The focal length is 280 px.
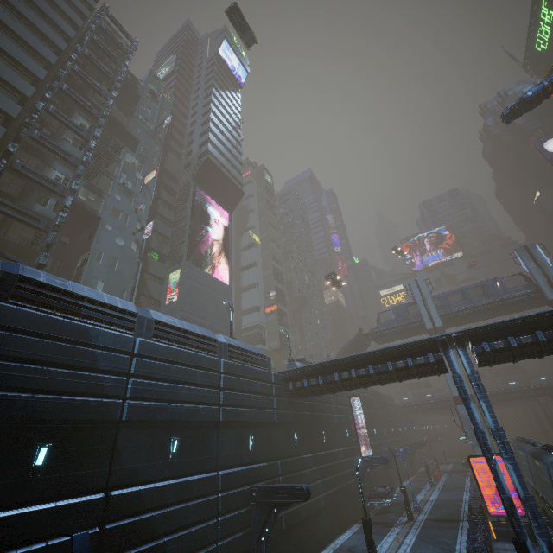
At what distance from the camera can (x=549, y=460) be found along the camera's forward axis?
20609mm

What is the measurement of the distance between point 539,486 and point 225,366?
24.8 meters

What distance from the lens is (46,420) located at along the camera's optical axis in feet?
31.2

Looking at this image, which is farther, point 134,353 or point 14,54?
point 14,54

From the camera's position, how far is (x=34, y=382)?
31.3 ft

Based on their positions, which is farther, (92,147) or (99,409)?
(92,147)

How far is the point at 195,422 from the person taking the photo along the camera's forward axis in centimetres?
1477

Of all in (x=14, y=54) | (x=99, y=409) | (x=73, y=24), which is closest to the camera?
(x=99, y=409)

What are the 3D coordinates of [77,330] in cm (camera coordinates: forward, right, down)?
(1123, -809, 219)

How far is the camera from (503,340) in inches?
671

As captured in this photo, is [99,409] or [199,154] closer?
[99,409]

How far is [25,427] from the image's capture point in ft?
29.9

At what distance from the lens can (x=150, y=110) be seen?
4162cm

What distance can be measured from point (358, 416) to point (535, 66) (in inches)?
3650

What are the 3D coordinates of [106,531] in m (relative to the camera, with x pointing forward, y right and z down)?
(9.83, -6.04, 9.08)

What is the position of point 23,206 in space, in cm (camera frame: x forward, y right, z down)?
(2255, -2061, -567)

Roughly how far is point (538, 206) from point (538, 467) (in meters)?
85.6

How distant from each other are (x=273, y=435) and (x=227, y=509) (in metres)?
6.14

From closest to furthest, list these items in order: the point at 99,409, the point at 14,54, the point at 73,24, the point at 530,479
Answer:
the point at 99,409 → the point at 14,54 → the point at 530,479 → the point at 73,24

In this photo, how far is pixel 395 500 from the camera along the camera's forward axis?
32750 mm

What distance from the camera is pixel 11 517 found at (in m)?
8.07

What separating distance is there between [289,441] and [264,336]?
39.4 metres

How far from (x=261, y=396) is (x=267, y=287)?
47065 mm
